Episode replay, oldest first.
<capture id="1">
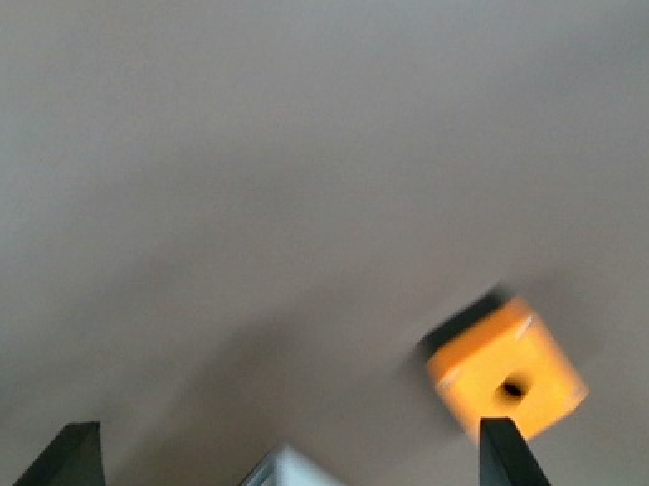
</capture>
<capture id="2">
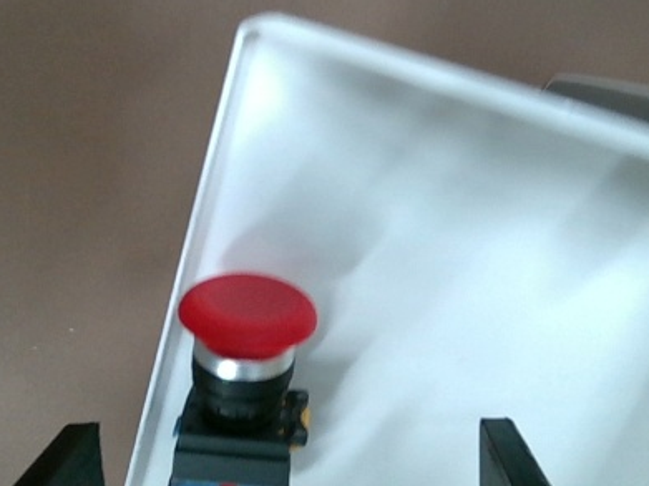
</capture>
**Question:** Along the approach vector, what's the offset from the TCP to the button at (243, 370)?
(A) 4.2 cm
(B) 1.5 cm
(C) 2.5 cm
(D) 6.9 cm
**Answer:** C

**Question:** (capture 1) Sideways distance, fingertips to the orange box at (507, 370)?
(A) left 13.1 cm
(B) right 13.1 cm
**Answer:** B

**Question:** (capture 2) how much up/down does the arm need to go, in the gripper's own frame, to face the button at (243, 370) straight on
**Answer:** Up 0.6 cm.

